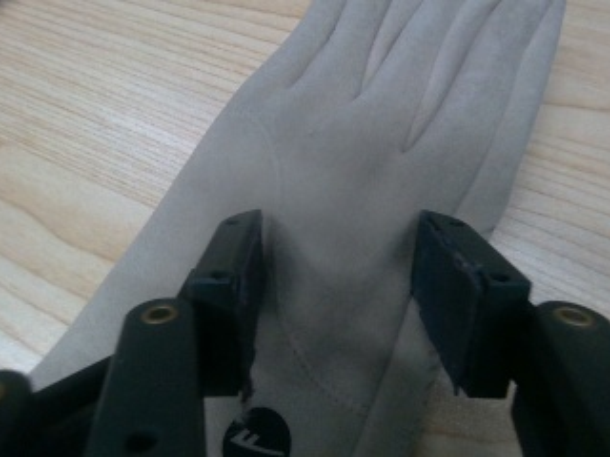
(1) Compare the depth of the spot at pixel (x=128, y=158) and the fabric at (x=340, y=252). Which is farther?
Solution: The spot at pixel (x=128, y=158) is further away.
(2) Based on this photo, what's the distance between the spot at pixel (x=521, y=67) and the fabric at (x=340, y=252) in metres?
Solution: Close to 0.078 m.
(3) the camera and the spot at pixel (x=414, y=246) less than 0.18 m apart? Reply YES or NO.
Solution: YES
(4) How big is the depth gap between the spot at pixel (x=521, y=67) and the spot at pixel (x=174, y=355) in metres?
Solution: Depth difference is 0.061 m.
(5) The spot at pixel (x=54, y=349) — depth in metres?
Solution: Roughly 0.100 m from the viewpoint.
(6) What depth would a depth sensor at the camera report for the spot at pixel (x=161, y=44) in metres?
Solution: Looks like 0.145 m.
